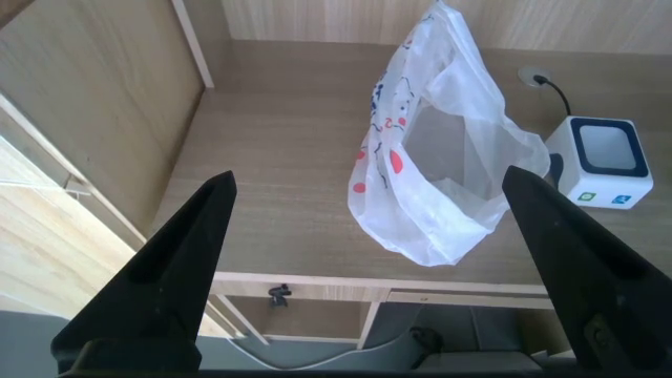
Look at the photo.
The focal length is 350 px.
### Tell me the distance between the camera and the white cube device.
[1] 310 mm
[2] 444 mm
2

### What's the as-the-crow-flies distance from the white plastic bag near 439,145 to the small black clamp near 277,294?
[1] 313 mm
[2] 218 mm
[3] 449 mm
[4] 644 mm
1

